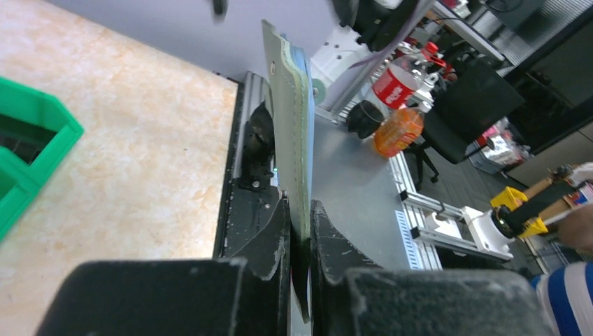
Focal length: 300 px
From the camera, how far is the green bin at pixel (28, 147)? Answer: 43.4 cm
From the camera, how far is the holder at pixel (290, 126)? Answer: 11.1 cm
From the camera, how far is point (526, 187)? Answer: 413.7 cm
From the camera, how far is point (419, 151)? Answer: 268.7 cm
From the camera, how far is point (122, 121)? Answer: 56.6 cm
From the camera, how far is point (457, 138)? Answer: 258.9 cm
